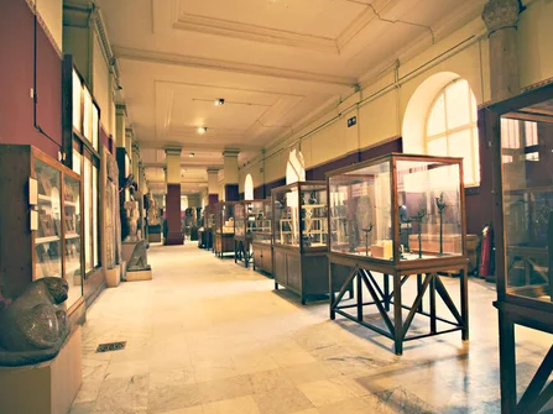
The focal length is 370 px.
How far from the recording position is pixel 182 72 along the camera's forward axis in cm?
992

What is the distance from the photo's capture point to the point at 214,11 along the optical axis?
7.32 meters

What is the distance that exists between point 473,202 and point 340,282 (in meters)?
3.60

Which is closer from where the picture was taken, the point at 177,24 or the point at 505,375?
the point at 505,375

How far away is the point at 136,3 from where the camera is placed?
695 centimetres

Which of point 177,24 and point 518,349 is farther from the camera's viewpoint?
point 177,24

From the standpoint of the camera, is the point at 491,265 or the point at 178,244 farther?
the point at 178,244

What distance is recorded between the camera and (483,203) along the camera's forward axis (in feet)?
23.0

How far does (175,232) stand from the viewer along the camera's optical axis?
19.5 metres

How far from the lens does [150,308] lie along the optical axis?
230 inches

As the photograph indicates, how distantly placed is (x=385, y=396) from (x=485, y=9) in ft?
22.0

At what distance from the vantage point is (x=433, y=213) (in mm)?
4396

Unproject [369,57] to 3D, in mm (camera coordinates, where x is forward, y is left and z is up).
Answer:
(9221, -2328, 3730)

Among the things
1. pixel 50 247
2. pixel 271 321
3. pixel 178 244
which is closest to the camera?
pixel 50 247

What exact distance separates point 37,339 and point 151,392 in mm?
1009

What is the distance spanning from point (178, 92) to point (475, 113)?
834cm

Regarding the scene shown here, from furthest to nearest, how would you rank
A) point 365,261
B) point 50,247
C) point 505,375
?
point 365,261, point 50,247, point 505,375

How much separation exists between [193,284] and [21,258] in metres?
5.29

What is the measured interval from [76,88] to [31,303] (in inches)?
139

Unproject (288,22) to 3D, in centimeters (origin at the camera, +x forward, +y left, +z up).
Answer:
(768, -27, 378)

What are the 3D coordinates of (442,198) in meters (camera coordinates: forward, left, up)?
(4.38, -2.00, 0.10)

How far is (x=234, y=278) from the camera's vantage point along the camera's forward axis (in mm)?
8456

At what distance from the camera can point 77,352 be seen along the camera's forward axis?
2.94 metres
